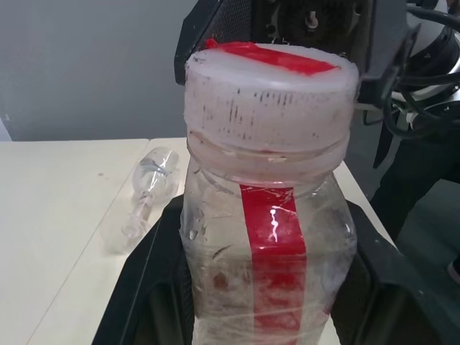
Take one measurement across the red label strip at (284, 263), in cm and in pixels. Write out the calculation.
True span ~ 1.1 cm
Endpoints: (253, 266), (306, 261)
Apparent span = sqrt((306 - 253)**2 + (266 - 261)**2) = 53 px
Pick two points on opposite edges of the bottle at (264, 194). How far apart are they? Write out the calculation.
True span ~ 3.8 cm
Endpoints: (184, 193), (342, 195)
Apparent span = sqrt((342 - 184)**2 + (195 - 193)**2) = 158 px
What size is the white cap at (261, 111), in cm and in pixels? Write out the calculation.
True span ~ 3.5 cm
Endpoints: (185, 108), (351, 115)
Apparent span = sqrt((351 - 185)**2 + (115 - 108)**2) = 166 px
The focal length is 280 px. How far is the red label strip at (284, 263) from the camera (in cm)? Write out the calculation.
Depth = focal length * true span / apparent span = 280 * 1.1 / 53 = 5.8 cm
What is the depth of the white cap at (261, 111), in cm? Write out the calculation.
Depth = focal length * true span / apparent span = 280 * 3.5 / 166 = 5.9 cm
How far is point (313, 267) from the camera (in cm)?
6.0
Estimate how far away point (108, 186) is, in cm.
46.6
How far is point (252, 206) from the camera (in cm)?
6.1
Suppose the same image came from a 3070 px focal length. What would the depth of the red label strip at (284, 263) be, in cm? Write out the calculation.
Depth = focal length * true span / apparent span = 3070 * 1.1 / 53 = 63.7 cm
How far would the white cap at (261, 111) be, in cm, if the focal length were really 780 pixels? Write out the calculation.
Depth = focal length * true span / apparent span = 780 * 3.5 / 166 = 16.4 cm
